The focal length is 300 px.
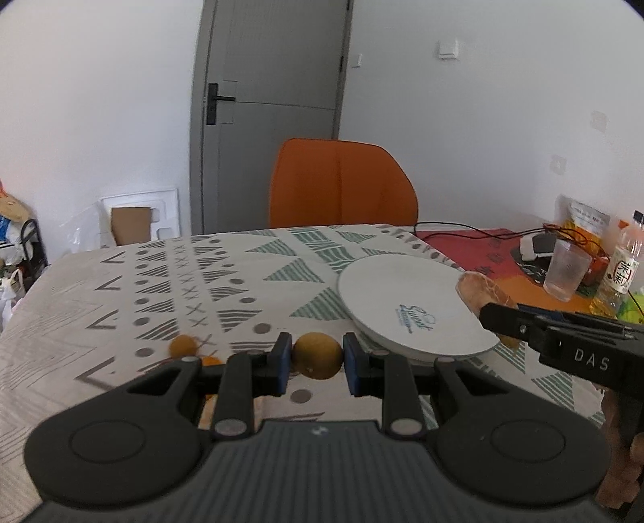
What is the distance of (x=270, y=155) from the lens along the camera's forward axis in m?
1.620

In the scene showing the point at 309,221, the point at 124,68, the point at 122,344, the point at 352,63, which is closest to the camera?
the point at 122,344

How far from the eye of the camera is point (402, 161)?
127.9cm

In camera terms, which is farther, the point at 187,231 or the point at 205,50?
the point at 187,231

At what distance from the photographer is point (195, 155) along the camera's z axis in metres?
1.434

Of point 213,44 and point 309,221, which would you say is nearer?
point 309,221

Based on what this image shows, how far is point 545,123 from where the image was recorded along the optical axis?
631mm

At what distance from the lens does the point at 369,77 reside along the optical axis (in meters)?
1.359

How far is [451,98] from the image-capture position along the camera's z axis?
945mm

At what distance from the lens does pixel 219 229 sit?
168.3 centimetres

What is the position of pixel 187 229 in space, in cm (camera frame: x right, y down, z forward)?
(-76.5, -23.1, 159.8)

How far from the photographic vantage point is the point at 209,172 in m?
1.515

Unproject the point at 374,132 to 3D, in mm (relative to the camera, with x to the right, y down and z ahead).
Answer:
(279, -710, 1423)

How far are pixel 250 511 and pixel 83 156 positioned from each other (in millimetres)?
1786

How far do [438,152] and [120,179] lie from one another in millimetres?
1568

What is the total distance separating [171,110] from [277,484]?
168.7 cm

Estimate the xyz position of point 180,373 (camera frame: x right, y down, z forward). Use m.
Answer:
(-0.044, 0.033, 0.083)

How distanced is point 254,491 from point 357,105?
176.7cm

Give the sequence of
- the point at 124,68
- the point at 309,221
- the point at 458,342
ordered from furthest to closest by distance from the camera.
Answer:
the point at 124,68
the point at 309,221
the point at 458,342

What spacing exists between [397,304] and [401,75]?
1262 mm

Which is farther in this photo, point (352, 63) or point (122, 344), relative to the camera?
point (352, 63)

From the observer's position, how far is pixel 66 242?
116.6cm

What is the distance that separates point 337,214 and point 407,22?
1077 millimetres
